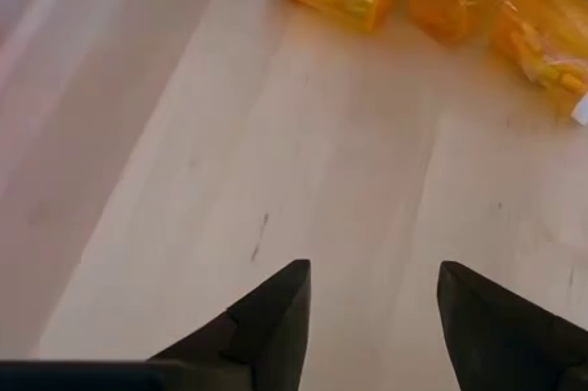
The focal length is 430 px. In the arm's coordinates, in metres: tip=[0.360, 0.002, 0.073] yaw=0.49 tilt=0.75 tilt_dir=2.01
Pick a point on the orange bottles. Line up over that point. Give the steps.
Orange bottles: pixel (570, 42)
Going straight down, the gripper lands at: (352, 328)
Error right in the image ≈ 0.102 m
Error up in the image ≈ 0.128 m
Image right, in the arm's axes = (cos(yaw), sin(yaw)) = (cos(0.49), sin(0.49)) = (0.882, 0.471)
Image up, in the arm's axes = (-sin(yaw), cos(yaw)) = (-0.471, 0.882)
Move = error right × image right + error up × image up = 0.102 × (0.882, 0.471) + 0.128 × (-0.471, 0.882) = (0.030, 0.161) m
Goal = tip + move = (0.360, 0.002) + (0.030, 0.161) = (0.390, 0.163) m
Length of the move = √(0.030² + 0.161²) = 0.164 m
Lined up already (within 0.02 m)? 0.164 ≥ 0.02, so no
